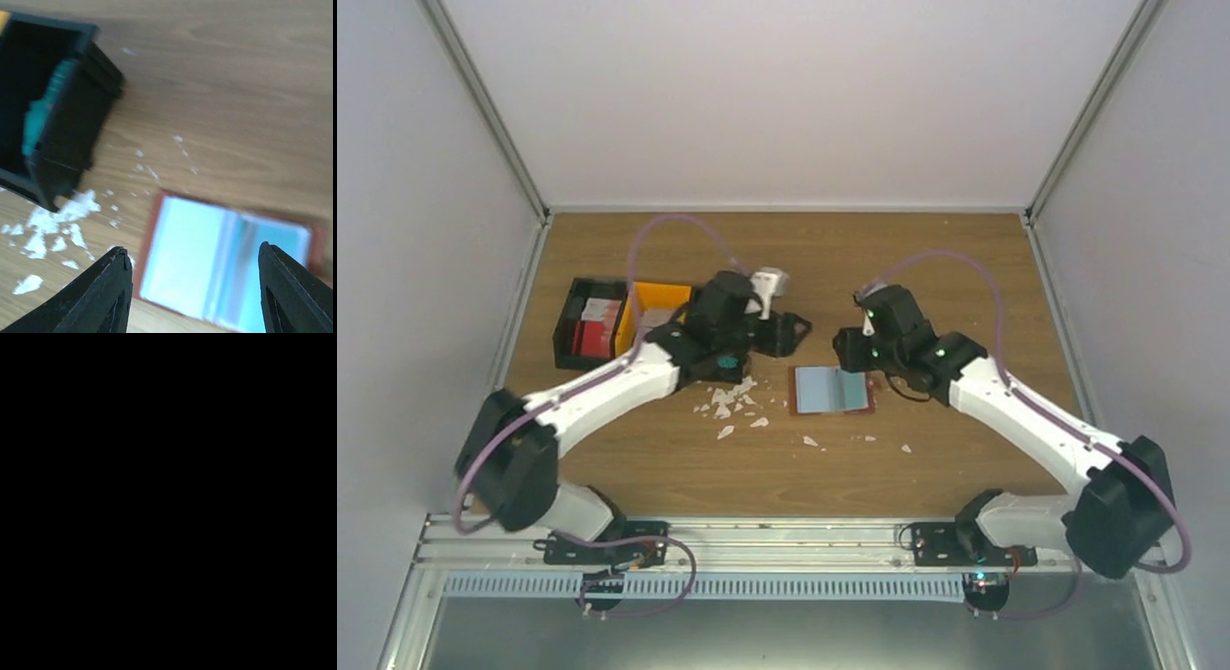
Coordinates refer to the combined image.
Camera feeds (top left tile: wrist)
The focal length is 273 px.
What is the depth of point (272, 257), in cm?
8.4
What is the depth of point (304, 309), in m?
0.061
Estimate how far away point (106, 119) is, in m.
0.316
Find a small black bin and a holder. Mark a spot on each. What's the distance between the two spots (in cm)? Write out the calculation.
Small black bin: pixel (75, 139), depth ≈ 27.7 cm
Holder: pixel (72, 118), depth ≈ 26.4 cm
Offset in the image plane ≈ 1.9 cm
Depth offset = 27.7 - 26.4 = 1.3 cm
Distance = sqrt(offset in the image plane^2 + depth offset^2) = sqrt(1.9^2 + 1.3^2) = 2.3 cm
